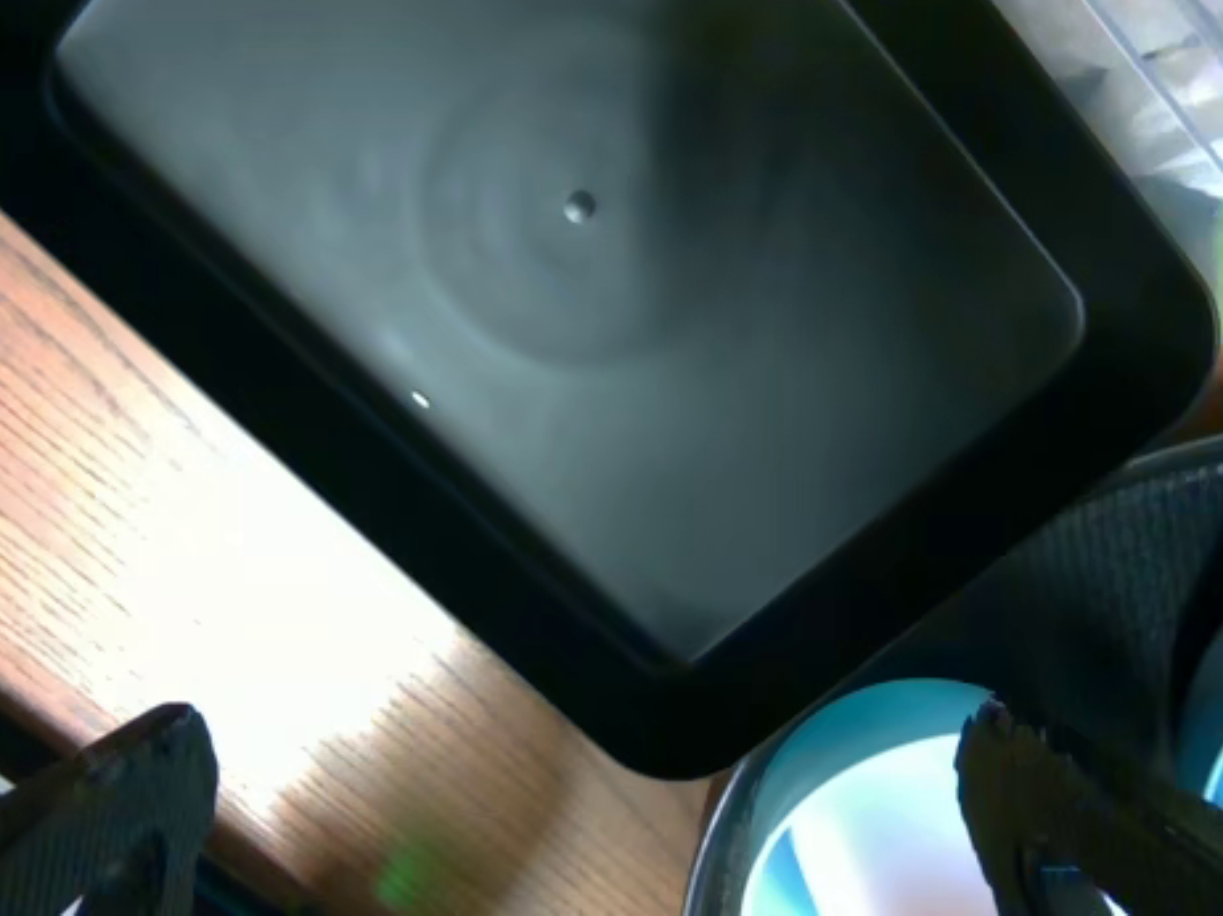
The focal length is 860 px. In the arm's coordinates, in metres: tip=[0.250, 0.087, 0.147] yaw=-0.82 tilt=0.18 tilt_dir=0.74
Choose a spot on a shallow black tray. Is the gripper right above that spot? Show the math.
Shallow black tray: at (1068, 358)
Going straight down, the gripper lands at: (585, 408)
Error right in the image ≈ 0.135 m
Error up in the image ≈ 0.016 m
Image right, in the arm's axes = (cos(yaw), sin(yaw)) = (cos(-0.82), sin(-0.82)) = (0.682, -0.731)
Image up, in the arm's axes = (-sin(yaw), cos(yaw)) = (0.731, 0.682)
Move = error right × image right + error up × image up = 0.135 × (0.682, -0.731) + 0.016 × (0.731, 0.682) = (0.104, -0.088) m
Target = tip + move = (0.250, 0.087) + (0.104, -0.088) = (0.354, -0.001) m
Length of the move = √(0.104² + (-0.088)²) = 0.136 m
Lined up (within 0.02 m)? 0.136 ≥ 0.02, so no
